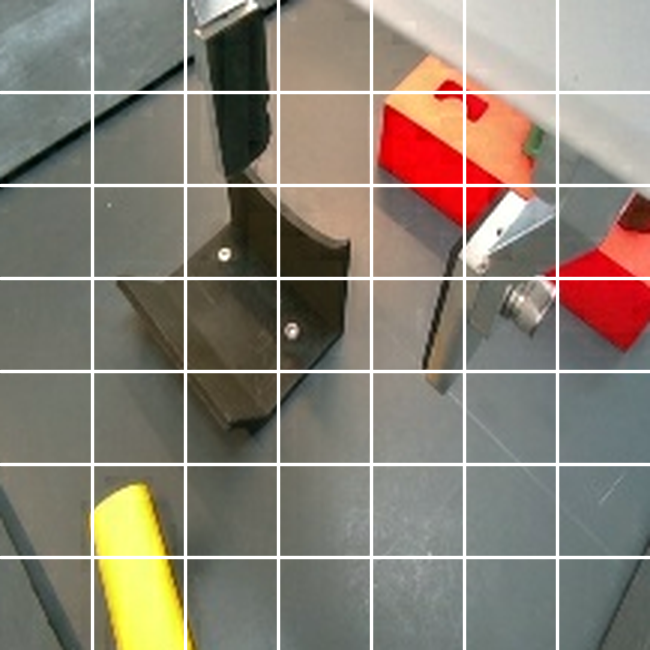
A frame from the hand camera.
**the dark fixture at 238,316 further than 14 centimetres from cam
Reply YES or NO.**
YES

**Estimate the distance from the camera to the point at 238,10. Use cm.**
14.6 centimetres

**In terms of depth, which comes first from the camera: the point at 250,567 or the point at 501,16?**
The point at 501,16

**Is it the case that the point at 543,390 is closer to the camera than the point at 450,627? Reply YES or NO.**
NO

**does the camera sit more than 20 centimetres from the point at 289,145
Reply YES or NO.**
YES

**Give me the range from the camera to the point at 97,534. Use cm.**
25.8 centimetres

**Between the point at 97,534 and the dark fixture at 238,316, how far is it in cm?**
14.1 centimetres

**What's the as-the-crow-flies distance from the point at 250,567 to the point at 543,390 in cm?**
21.7 centimetres

